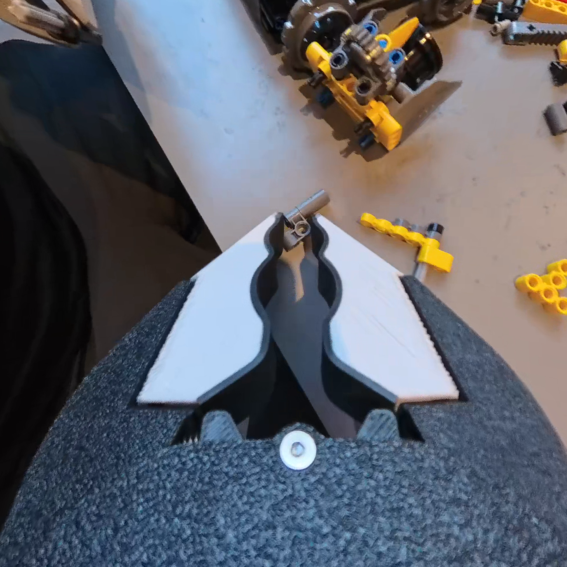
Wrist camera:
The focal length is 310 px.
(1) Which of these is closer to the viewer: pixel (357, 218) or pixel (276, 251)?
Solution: Pixel (276, 251) is closest.
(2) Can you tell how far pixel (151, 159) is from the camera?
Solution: It's roughly 0.273 meters from the lens.
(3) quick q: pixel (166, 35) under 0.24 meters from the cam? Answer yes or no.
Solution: yes
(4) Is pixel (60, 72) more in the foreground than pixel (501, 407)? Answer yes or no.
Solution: no
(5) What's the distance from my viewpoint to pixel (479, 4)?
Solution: Looks like 0.157 meters.
